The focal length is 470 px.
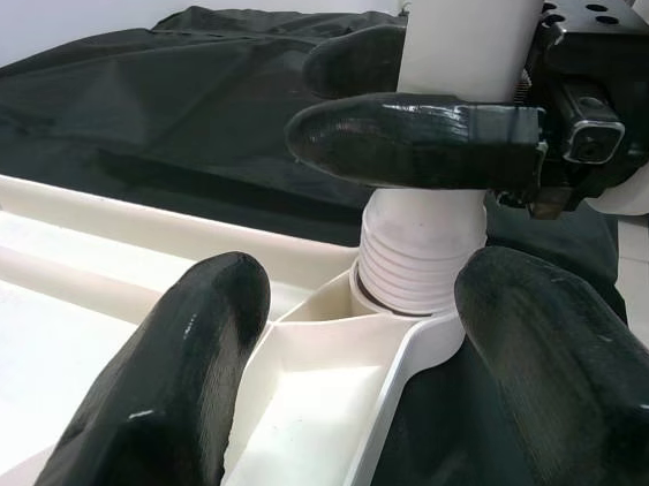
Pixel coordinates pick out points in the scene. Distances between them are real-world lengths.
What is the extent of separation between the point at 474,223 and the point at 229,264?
0.295ft

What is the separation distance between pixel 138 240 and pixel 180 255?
26mm

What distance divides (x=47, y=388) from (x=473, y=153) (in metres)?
0.18

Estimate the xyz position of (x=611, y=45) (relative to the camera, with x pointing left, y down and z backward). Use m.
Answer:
(-0.067, -0.046, -0.108)

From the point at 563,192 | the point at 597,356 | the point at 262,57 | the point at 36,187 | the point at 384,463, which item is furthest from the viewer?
the point at 262,57

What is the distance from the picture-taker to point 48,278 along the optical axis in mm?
212

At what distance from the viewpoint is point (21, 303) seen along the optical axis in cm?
21.5

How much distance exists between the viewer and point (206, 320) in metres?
0.07

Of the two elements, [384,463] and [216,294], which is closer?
[216,294]

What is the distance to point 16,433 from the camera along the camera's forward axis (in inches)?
6.39

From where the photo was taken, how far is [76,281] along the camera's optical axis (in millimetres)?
205

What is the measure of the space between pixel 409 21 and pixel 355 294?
0.319ft

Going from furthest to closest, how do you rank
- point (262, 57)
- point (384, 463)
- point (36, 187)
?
1. point (262, 57)
2. point (36, 187)
3. point (384, 463)

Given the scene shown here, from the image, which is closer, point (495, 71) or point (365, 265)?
point (495, 71)

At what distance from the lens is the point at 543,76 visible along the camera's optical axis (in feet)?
0.37

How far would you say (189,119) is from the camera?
33.5 centimetres

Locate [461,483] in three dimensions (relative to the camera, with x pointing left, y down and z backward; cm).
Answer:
(-4.6, 8.0, -15.3)

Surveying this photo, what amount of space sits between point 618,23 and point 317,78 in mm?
99

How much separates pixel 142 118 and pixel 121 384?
0.31 meters

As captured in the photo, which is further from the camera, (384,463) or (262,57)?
(262,57)

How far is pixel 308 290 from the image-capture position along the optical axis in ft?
0.68

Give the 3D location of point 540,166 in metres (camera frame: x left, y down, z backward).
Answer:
(-0.052, -0.018, -0.111)

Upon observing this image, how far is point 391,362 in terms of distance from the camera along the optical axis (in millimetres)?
160
